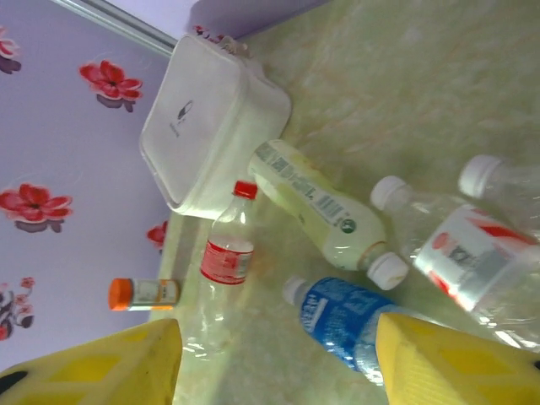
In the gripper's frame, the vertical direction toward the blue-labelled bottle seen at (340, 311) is down.
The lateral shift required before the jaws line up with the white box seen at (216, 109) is 7.5 centimetres left.
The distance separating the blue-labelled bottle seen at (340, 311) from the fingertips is 20.8 centimetres.
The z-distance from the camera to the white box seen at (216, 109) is 42.6 centimetres.
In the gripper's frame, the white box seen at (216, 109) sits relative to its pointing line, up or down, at 0.4 centimetres up.
